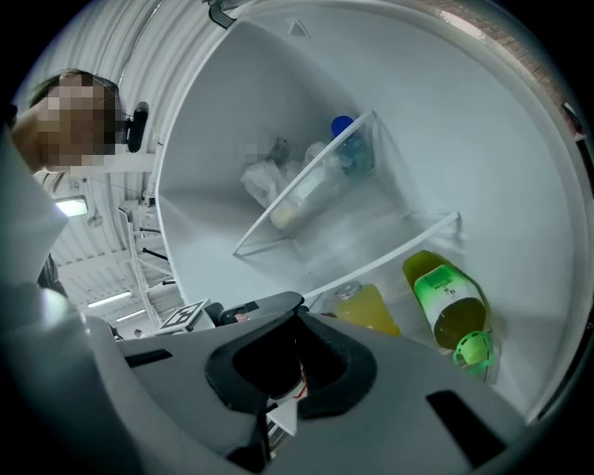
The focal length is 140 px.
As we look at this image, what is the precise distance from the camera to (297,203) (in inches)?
13.38

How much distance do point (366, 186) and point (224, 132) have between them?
411 mm

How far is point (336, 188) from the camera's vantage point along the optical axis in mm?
375

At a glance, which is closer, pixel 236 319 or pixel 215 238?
pixel 236 319

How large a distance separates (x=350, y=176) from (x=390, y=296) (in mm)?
388

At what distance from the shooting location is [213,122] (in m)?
0.211

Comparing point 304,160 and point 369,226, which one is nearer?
point 304,160

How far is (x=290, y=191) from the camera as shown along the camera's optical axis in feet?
0.752

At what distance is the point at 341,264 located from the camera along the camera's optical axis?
483 millimetres

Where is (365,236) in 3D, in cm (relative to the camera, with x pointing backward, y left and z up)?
(-42.7, -21.6, 1.3)

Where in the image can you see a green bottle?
(450, 301)

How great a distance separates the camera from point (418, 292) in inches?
7.91

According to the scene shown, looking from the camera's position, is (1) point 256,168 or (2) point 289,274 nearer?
(1) point 256,168

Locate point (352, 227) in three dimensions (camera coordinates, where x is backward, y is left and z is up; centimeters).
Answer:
(-44.2, -17.8, 4.0)

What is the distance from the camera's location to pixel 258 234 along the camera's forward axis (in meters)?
0.447

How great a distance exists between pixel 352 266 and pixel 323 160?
0.379 m

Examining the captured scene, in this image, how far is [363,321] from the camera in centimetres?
22.1

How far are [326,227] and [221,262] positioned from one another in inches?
13.64
